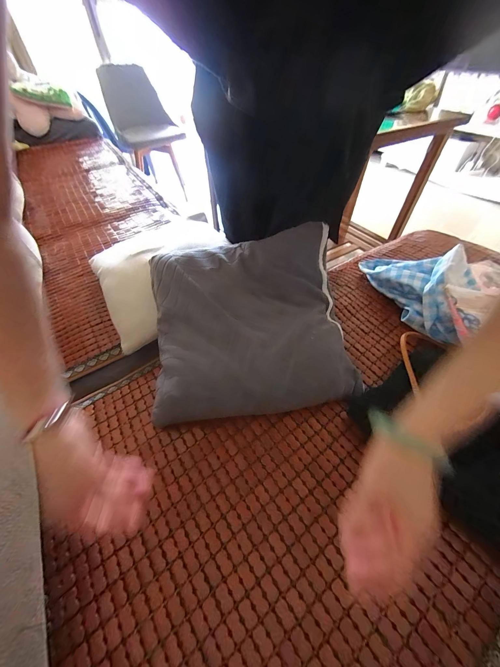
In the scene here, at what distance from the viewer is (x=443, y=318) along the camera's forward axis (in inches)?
20.58

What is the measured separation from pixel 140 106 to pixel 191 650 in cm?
262.8

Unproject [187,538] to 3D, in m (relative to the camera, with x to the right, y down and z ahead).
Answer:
(-0.093, 0.305, 0.368)

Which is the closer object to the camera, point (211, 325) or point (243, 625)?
point (243, 625)

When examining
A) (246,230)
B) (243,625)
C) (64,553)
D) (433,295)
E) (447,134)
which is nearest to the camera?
(243,625)

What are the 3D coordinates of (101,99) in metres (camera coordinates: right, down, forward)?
(-1.034, -1.627, 1.713)

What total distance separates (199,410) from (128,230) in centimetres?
81.7

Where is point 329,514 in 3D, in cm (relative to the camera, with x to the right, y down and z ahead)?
(12.2, 27.7, 37.8)

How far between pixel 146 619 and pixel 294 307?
519 millimetres

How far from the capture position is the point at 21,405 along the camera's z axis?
22.4 cm

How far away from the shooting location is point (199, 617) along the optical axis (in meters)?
0.320

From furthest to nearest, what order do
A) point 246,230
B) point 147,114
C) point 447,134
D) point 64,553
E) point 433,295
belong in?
point 147,114 → point 447,134 → point 246,230 → point 433,295 → point 64,553

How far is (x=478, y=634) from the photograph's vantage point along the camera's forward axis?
0.993 feet

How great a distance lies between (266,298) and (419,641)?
522 millimetres

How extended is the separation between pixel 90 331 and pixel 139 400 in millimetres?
255

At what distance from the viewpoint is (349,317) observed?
24.61 inches

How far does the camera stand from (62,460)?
235mm

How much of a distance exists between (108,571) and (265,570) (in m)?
0.222

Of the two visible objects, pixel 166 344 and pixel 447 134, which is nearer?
pixel 166 344

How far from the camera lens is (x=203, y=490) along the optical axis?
0.404 metres

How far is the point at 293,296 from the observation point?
0.514 meters

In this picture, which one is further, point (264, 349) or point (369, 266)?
point (369, 266)

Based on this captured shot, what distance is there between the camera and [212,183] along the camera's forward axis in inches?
20.12
